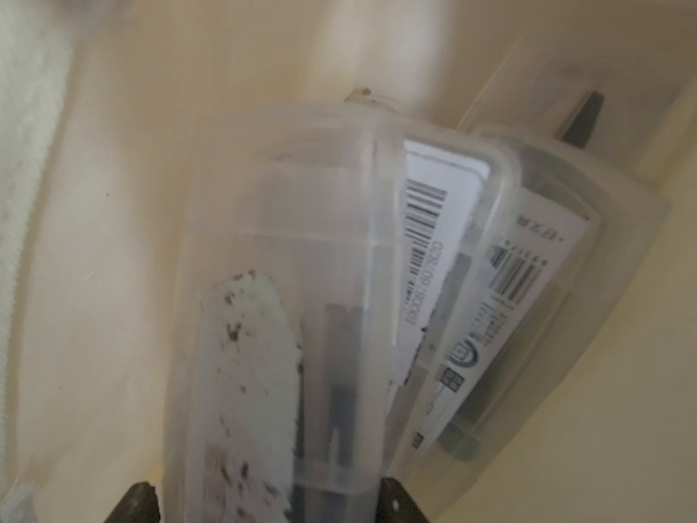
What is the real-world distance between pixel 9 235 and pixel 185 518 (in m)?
0.059

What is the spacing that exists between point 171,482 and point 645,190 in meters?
0.134

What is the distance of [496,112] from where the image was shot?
0.452 ft

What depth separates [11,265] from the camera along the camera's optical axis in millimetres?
67

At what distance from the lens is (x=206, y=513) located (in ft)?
0.246

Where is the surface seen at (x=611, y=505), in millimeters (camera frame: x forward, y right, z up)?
(148, 77, -70)

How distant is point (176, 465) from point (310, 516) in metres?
0.027

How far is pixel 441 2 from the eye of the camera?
0.138 m

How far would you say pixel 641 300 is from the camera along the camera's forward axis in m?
0.134

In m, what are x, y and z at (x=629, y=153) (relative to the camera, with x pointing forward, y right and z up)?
(0.128, 0.070, 0.026)

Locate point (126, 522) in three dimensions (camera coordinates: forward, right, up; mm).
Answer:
(71, -41, -45)

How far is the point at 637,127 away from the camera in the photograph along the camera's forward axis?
0.415ft

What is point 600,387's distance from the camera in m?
0.143

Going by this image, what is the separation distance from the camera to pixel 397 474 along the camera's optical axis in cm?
12.5

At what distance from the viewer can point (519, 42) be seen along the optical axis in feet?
0.434
